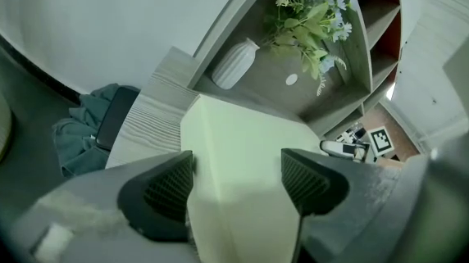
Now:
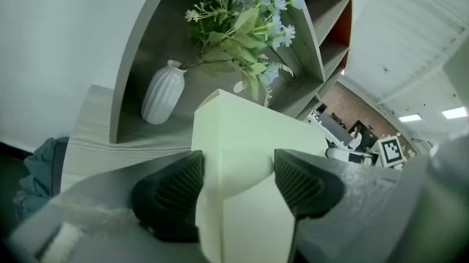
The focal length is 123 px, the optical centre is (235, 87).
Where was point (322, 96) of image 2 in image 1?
[366, 110]
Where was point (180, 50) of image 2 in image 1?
[254, 33]
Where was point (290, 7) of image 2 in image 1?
[348, 9]
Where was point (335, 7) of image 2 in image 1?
[385, 17]
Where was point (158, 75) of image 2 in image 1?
[235, 48]
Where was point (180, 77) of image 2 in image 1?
[253, 53]
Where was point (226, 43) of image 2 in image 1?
[297, 29]
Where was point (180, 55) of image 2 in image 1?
[254, 36]
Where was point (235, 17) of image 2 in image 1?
[308, 9]
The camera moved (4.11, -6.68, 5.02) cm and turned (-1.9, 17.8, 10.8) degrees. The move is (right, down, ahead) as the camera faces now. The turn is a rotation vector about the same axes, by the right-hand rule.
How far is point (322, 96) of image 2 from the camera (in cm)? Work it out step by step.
Same point in image 1: (366, 110)
Lens distortion: too large to triangulate
Estimated depth ≈ 68.6 cm
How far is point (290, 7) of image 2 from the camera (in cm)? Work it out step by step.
Same point in image 1: (348, 9)
Lens distortion: too large to triangulate
Estimated depth ≈ 19.2 cm
